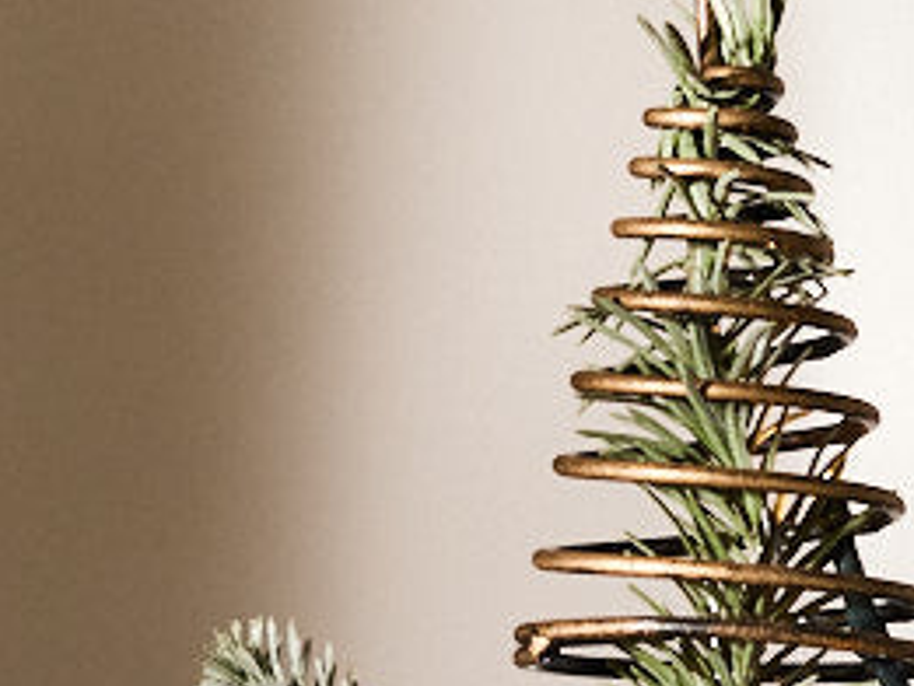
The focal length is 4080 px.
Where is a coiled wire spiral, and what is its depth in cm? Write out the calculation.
Location: (775, 418)
Edge pixels: (705, 61), (768, 677)
Span in the image = √((768 − 705)² + (677 − 61)²) = 619 px
True span ≈ 12.1 cm
Depth = focal length × true span / span in the image = 4080 × 12.1 / 619 = 79.8 cm
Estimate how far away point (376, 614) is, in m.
1.109
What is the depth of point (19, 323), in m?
1.099
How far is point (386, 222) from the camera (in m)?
1.138
